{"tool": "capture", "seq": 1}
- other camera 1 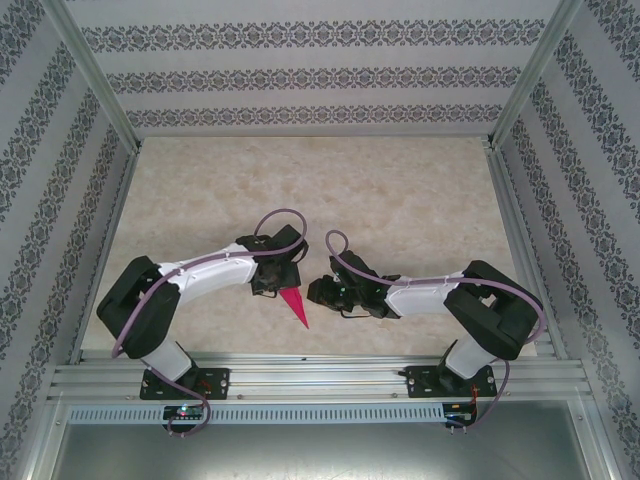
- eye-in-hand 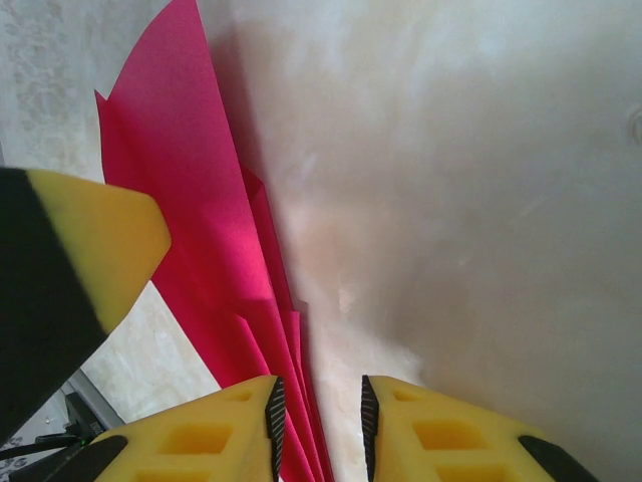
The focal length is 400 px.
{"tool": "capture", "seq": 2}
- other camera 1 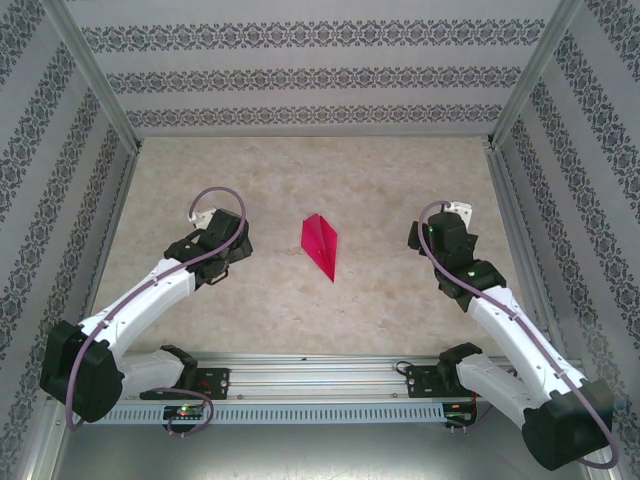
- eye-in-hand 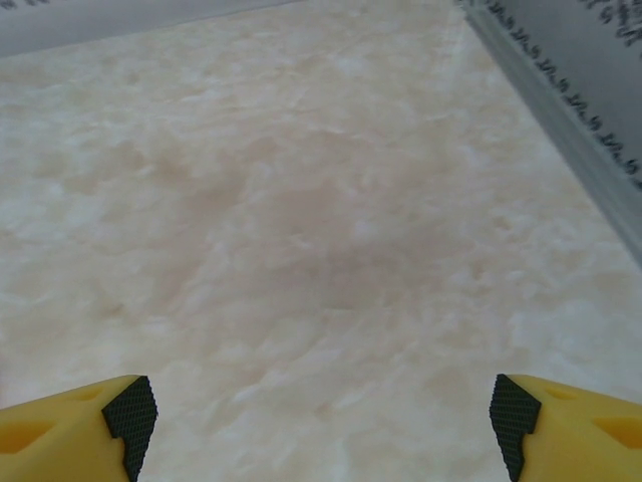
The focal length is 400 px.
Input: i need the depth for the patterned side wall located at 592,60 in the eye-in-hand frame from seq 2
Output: 14.9 in.
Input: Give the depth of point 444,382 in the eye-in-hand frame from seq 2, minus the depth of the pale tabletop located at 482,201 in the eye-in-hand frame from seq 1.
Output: 6.9 in.
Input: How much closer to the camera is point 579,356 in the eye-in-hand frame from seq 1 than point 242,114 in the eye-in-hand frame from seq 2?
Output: 12.2 in.
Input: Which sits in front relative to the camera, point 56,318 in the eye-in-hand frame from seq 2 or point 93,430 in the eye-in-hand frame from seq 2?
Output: Point 93,430 in the eye-in-hand frame from seq 2.
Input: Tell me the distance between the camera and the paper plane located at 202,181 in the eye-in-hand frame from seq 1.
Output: 5.2 in.
